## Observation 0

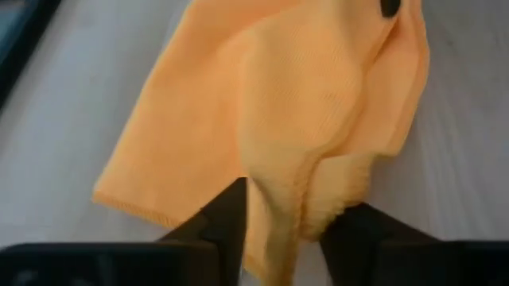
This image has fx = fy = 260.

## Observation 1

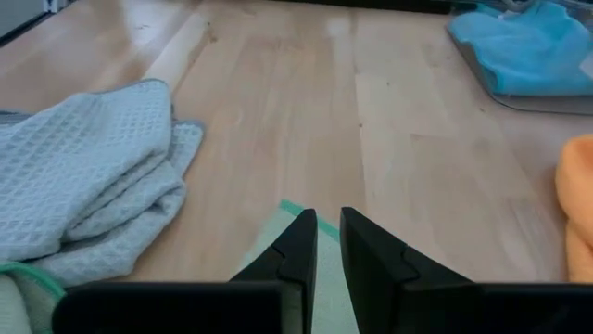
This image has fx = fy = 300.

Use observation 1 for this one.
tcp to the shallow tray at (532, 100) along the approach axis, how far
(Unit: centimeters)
Roughly 23.5 centimetres ahead of the tips.
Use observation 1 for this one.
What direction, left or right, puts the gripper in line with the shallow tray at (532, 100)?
Right, I think.
